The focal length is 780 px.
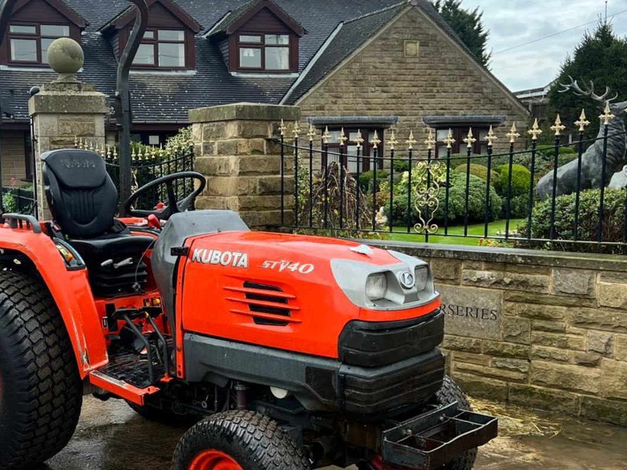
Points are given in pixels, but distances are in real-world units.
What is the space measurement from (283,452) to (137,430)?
2160 mm

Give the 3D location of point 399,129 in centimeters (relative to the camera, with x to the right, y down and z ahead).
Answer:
(215, -270, 2059)

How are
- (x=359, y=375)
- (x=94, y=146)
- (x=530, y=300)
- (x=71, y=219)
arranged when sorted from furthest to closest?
(x=94, y=146) > (x=530, y=300) > (x=71, y=219) > (x=359, y=375)

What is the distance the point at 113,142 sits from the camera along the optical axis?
18257 millimetres

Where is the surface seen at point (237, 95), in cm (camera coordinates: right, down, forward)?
(-202, -369, 2080)

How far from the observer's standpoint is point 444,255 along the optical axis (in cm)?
567

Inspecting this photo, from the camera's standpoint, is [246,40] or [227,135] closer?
[227,135]

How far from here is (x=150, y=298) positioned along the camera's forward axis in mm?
4201

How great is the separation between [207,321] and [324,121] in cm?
1632

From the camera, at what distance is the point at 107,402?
5370 millimetres

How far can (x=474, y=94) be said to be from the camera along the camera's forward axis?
21526mm

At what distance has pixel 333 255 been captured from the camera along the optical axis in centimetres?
307

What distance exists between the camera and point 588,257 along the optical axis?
5186 mm

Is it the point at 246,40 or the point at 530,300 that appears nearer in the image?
the point at 530,300

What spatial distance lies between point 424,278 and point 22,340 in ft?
6.35

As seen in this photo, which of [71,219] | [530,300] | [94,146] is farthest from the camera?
[94,146]

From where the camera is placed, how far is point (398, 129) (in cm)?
2054

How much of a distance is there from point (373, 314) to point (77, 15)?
64.3 feet

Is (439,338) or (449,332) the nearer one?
(439,338)

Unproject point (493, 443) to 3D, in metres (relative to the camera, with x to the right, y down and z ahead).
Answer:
(1.07, 1.25, 4.76)

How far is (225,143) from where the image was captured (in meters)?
6.37

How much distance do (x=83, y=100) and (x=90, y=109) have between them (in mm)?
152

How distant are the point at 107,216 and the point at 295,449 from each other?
194 cm
